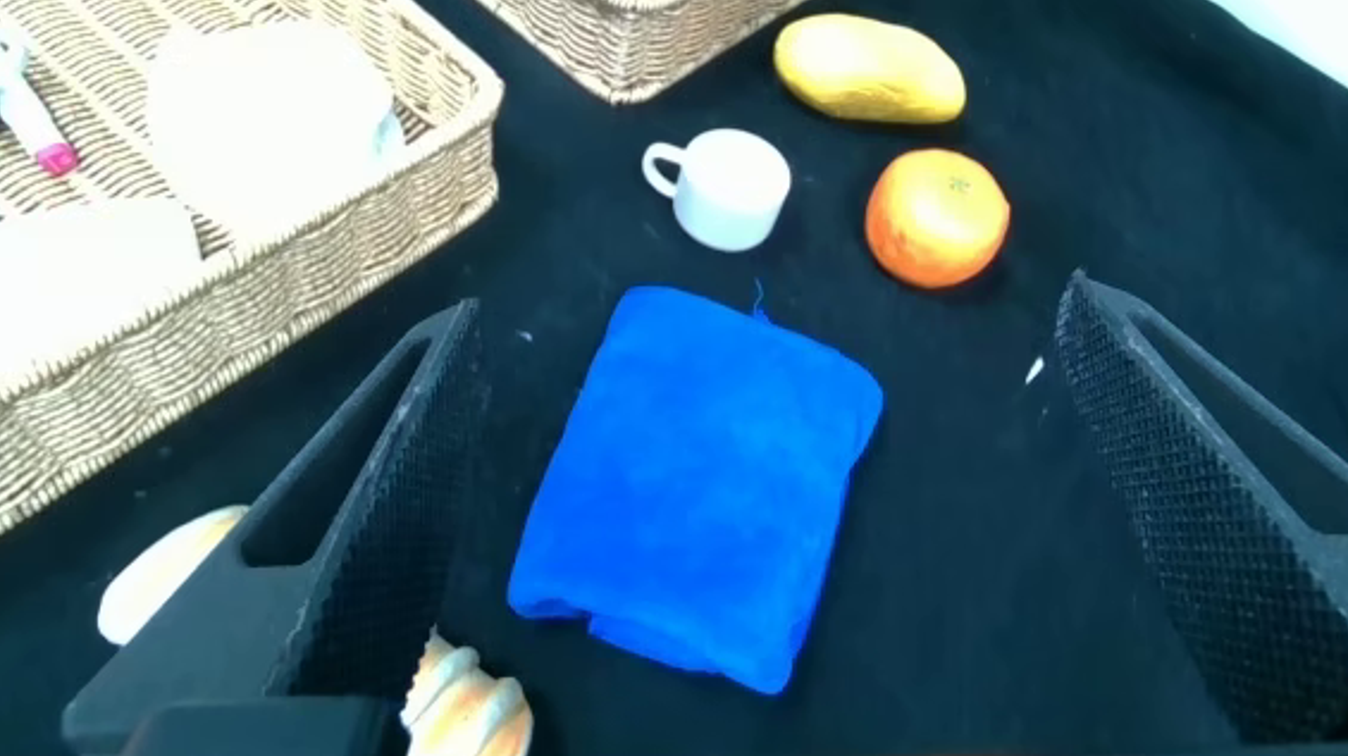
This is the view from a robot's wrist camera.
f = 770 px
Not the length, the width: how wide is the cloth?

4.6 inches

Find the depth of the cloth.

11.7 inches

